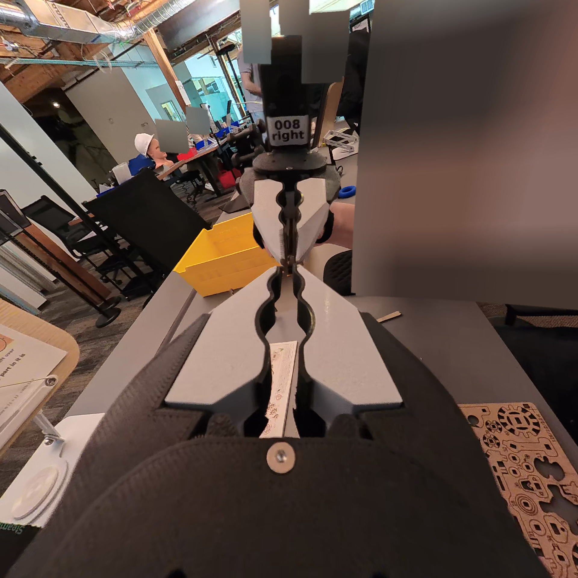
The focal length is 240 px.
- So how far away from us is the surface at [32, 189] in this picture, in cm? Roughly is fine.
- Around 397 centimeters.
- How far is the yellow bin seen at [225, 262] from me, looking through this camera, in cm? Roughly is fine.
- Around 54 centimeters.
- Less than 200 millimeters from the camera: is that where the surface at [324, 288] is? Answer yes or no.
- Yes.
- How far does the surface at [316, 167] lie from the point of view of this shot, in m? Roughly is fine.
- Around 0.22 meters.
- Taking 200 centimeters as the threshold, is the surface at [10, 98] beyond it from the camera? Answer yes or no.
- Yes.
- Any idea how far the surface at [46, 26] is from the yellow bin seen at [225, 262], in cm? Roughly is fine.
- Around 517 centimeters.
